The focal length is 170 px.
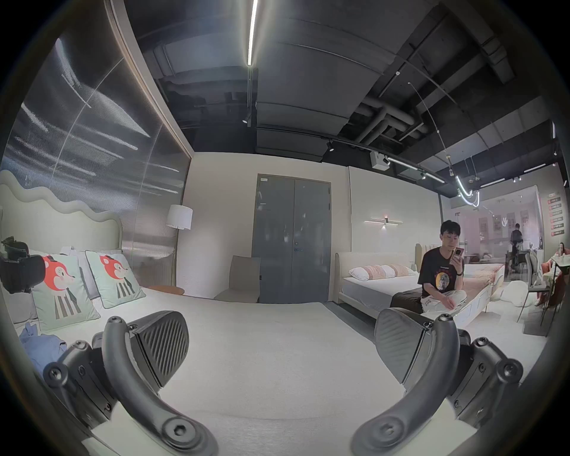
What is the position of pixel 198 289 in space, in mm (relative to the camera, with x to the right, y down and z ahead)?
(-1507, 1055, 2584)

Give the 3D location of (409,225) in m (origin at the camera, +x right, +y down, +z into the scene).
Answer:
(3.061, -0.091, 3.427)

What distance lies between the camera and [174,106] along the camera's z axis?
2.42 m

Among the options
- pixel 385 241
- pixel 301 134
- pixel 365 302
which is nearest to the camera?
pixel 365 302

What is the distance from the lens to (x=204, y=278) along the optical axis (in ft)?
8.64

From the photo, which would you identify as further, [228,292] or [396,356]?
[228,292]

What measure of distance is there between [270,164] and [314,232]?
1.54m

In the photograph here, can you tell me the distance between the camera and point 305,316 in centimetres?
102.6

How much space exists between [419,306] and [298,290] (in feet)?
6.86

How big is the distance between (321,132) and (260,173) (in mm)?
1330

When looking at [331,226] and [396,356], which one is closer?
[396,356]

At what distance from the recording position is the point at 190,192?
2779 mm

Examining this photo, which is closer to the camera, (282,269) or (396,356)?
(396,356)

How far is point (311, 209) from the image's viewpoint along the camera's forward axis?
310.8 cm

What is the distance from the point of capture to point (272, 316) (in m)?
1.00

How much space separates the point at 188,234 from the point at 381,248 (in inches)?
150.22

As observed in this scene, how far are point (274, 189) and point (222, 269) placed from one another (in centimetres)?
170.1

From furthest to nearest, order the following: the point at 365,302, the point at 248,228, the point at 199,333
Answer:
the point at 248,228
the point at 365,302
the point at 199,333

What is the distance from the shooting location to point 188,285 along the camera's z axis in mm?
2557

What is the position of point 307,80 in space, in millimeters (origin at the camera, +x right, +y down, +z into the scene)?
(253, -1659, 1394)

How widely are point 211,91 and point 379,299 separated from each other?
402.9 cm

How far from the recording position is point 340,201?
3222 millimetres

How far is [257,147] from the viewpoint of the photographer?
2.89 meters
